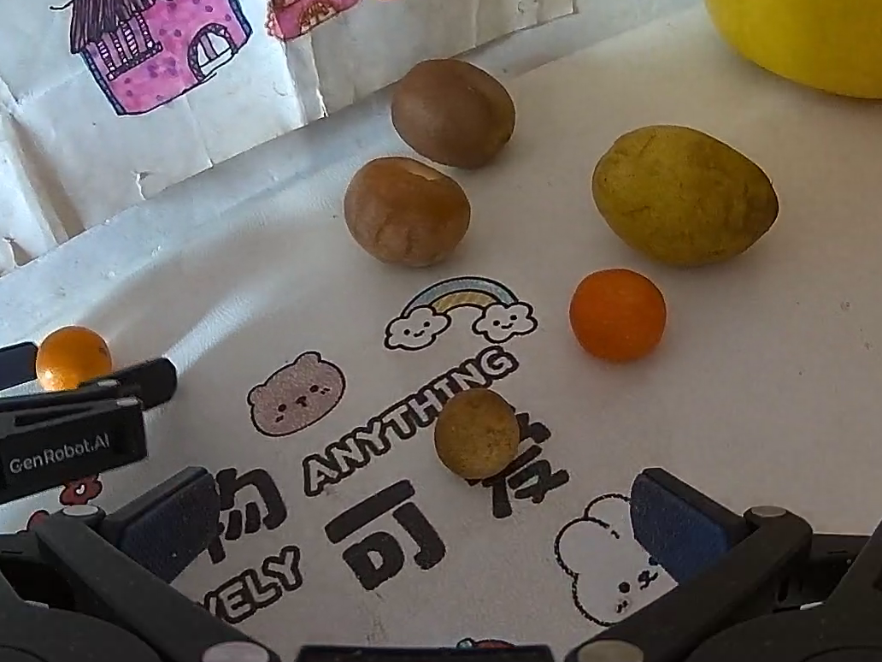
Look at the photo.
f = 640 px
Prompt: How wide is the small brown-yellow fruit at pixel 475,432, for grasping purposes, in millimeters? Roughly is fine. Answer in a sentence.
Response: To fit around the small brown-yellow fruit at pixel 475,432, the fingers should spread 27 millimeters.

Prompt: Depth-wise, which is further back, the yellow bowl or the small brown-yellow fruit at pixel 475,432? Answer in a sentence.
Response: Of the yellow bowl and the small brown-yellow fruit at pixel 475,432, the more remote from the camera is the yellow bowl.

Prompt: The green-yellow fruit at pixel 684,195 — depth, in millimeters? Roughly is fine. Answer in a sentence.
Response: The picture puts the green-yellow fruit at pixel 684,195 at a depth of 213 millimeters.

